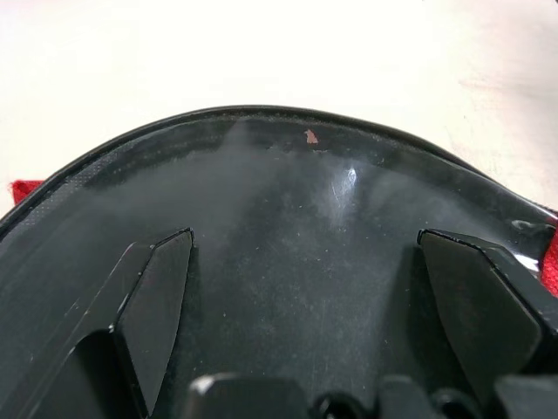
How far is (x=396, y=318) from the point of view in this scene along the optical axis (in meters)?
0.094

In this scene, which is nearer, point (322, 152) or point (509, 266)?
point (509, 266)

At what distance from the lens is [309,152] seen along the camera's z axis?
5.20 inches

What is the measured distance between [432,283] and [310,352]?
3.9 cm

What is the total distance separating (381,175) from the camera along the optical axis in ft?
0.407

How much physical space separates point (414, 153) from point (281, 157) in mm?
49

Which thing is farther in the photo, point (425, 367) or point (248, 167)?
point (248, 167)

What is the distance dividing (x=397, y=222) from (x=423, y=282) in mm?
22

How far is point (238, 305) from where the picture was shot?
0.321 ft

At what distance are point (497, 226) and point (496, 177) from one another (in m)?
0.043

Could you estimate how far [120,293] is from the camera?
0.207ft

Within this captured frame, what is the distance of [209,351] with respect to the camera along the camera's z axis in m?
0.090

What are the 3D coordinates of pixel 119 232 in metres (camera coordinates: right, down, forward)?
(-0.053, 0.007, 0.113)

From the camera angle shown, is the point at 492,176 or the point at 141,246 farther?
the point at 492,176

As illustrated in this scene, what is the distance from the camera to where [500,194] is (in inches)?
4.34

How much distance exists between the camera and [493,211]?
0.361ft

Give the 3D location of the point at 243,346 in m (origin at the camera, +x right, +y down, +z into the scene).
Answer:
(-0.009, 0.036, 0.091)

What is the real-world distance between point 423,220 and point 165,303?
8.3 centimetres

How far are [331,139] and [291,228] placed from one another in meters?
0.042

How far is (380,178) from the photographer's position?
12.4cm

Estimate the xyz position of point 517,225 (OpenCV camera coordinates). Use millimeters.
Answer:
(74, 5, 106)
